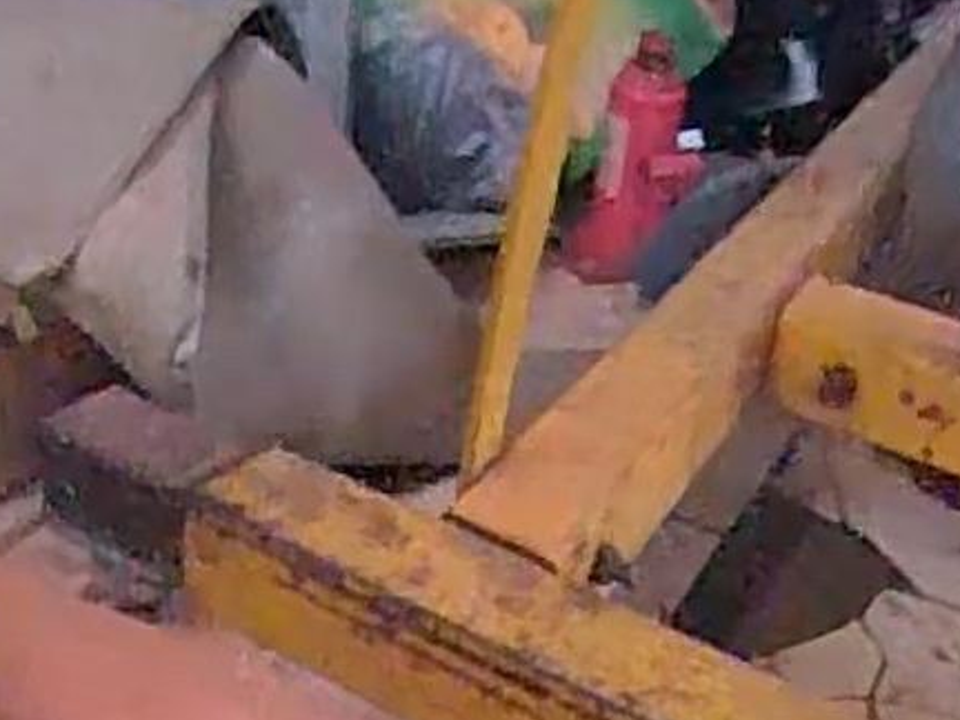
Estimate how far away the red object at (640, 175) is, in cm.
135.2
